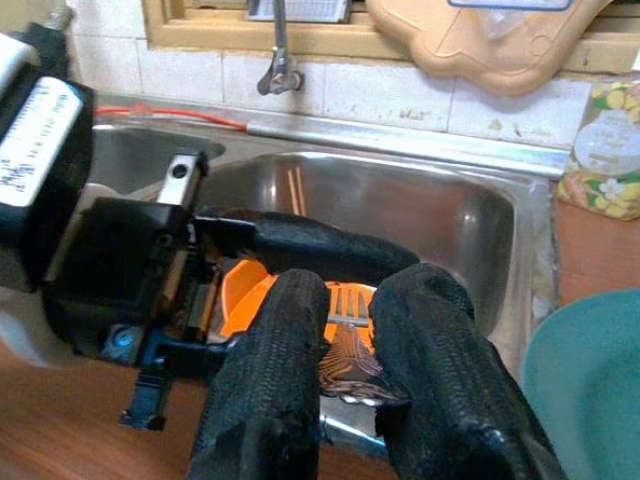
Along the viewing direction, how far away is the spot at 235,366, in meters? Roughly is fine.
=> about 0.07 meters
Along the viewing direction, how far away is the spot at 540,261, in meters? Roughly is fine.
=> about 0.34 meters
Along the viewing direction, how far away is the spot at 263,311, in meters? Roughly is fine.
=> about 0.08 meters
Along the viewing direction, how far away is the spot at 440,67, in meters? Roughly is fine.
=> about 0.56 meters
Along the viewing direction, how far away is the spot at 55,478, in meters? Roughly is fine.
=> about 0.18 meters
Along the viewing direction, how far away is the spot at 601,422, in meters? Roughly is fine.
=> about 0.19 meters
